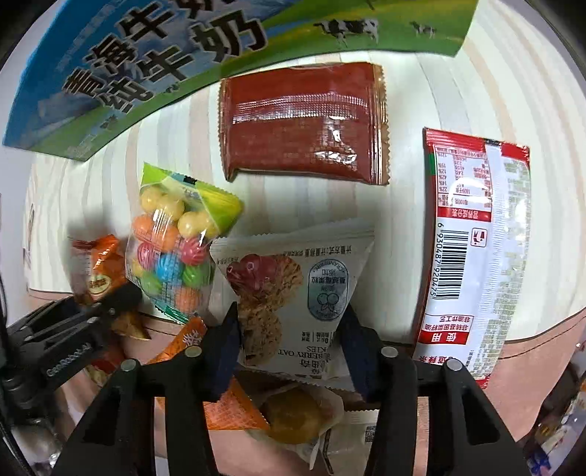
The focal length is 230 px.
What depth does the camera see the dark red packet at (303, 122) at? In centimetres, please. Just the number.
10.0

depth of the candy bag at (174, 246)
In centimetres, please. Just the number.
11.7

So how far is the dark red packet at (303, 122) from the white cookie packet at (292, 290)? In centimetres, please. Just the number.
7.8

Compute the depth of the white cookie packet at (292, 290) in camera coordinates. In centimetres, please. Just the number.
9.2

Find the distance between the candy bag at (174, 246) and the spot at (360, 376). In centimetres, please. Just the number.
11.3

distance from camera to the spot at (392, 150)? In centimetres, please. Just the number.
10.2

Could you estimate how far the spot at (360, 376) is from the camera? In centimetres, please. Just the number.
6.8

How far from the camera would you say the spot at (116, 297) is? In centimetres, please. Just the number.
11.8

